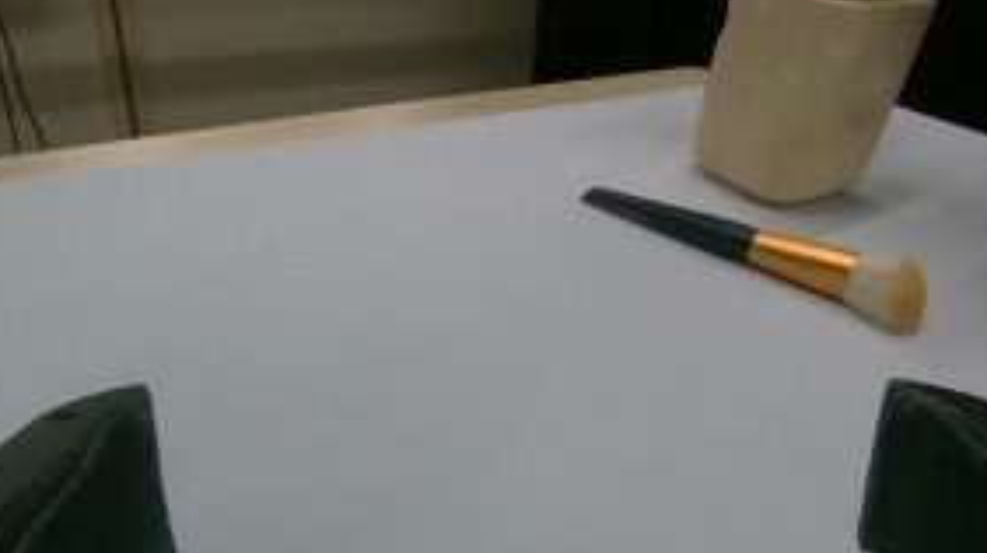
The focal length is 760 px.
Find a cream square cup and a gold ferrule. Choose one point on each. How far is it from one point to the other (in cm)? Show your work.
Cream square cup: pixel (817, 54), depth ≈ 37.3 cm
Gold ferrule: pixel (817, 267), depth ≈ 34.0 cm
Difference across the image ≈ 11.1 cm
Depth difference = 37.3 − 34.0 = 3.3 cm
Total distance = √(difference across the image² + depth difference²) = √(11.1² + 3.3²) = 11.6 cm
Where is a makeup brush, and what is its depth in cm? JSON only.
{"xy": [876, 285], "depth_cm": 32.2}
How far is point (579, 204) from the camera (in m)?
0.409
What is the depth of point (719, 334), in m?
0.313
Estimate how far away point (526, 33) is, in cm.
178.3
